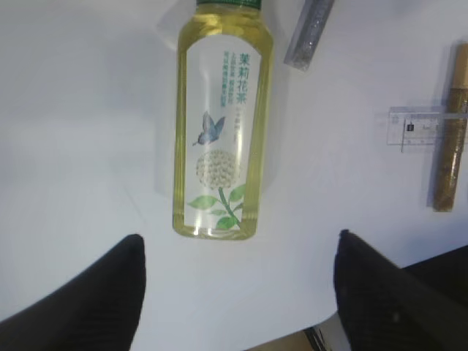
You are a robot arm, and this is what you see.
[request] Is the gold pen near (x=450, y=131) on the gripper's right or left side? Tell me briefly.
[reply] Going by the photo, right.
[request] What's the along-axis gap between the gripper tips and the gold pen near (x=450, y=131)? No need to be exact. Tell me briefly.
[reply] Around 17 cm to go.
